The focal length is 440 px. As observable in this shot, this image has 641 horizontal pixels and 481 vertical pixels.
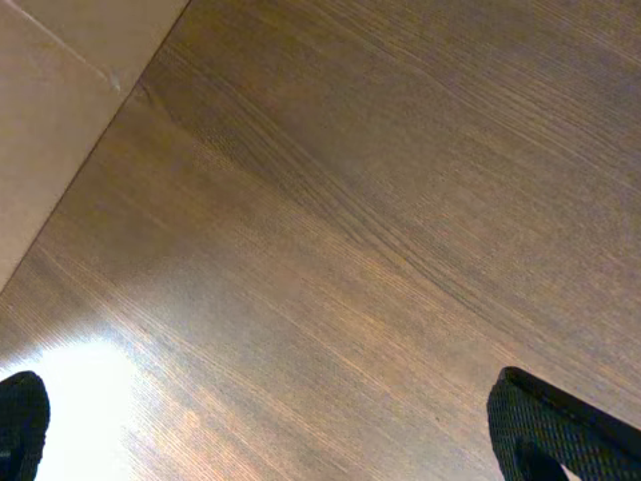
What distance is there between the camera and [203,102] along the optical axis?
1.489 ft

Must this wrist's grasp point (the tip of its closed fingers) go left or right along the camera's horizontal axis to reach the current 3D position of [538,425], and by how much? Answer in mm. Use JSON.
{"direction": "right", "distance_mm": 50}

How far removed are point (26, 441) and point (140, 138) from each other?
1.403ft

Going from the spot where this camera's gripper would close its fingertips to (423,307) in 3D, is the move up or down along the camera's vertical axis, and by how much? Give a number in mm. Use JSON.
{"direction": "down", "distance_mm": 30}

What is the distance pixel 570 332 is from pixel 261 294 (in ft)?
0.943

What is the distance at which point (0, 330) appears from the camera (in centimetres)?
45.0

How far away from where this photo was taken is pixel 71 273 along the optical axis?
45.0 centimetres

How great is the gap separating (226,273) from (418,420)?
232mm

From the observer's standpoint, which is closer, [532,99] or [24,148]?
[24,148]

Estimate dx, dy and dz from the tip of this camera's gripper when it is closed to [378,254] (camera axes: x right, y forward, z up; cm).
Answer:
(6.5, 33.4, 2.0)

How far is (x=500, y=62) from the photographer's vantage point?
43.6cm

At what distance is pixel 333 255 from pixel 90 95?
290 millimetres

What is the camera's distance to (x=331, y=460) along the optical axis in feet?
1.368

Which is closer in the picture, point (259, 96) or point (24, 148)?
point (24, 148)

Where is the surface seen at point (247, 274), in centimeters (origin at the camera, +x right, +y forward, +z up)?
(-7.5, 43.6, -3.5)

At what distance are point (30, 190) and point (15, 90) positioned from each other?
11.2 centimetres

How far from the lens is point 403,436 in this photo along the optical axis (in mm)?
414

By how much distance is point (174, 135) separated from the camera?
45.3 centimetres

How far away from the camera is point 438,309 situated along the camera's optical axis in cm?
42.1

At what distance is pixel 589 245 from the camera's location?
16.41 inches

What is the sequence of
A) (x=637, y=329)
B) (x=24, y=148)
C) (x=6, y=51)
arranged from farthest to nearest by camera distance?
(x=637, y=329) → (x=24, y=148) → (x=6, y=51)

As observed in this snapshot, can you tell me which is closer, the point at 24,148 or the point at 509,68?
the point at 24,148

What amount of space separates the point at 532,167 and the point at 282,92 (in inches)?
9.96

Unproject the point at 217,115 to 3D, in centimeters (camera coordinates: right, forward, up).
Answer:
(-11.0, 45.2, 13.2)

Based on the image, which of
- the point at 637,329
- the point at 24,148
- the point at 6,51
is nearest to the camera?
the point at 6,51

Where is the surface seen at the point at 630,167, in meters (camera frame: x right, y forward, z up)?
(0.280, 0.420, 0.066)

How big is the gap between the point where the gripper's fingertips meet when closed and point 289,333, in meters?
0.340
